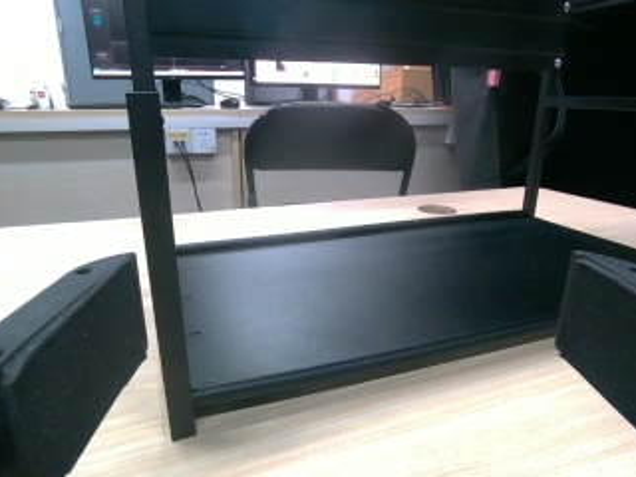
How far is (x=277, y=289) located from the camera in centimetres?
37.8

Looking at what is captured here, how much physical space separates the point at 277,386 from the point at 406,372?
0.09 metres

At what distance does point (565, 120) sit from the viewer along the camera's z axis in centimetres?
145.7

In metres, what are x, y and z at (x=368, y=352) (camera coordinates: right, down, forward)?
(0.033, 0.074, 0.281)

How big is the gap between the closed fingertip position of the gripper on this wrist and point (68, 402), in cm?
6.8

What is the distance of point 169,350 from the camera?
0.665 feet

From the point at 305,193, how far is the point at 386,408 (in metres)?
1.49

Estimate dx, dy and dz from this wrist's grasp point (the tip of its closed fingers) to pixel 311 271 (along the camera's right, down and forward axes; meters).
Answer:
(-0.014, 0.024, 0.307)

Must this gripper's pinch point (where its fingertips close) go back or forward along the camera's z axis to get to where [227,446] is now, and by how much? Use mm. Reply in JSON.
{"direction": "forward", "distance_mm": 97}

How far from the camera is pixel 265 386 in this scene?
238 mm

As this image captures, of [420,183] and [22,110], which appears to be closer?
[22,110]

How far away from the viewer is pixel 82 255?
1.561ft

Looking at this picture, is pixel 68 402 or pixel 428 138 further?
pixel 428 138

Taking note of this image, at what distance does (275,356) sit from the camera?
0.892 feet

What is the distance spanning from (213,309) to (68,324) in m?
0.27

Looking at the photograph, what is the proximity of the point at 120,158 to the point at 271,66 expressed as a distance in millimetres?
779

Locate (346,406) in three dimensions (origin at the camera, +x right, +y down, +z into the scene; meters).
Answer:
(0.016, 0.094, 0.243)

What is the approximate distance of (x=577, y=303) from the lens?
8.7 cm

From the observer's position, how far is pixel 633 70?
124.7 cm

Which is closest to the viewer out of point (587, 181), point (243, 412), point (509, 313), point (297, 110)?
point (243, 412)

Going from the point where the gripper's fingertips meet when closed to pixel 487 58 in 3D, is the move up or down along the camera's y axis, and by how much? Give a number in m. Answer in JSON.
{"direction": "up", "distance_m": 0.169}

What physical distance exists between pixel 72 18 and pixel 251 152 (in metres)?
1.08

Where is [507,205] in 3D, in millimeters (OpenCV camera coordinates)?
(325, -56, 748)

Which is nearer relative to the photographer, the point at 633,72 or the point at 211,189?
the point at 633,72

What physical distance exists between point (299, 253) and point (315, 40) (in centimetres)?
21.7

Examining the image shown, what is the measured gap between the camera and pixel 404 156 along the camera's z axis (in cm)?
119.3

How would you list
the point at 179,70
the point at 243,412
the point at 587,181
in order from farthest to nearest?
1. the point at 179,70
2. the point at 587,181
3. the point at 243,412
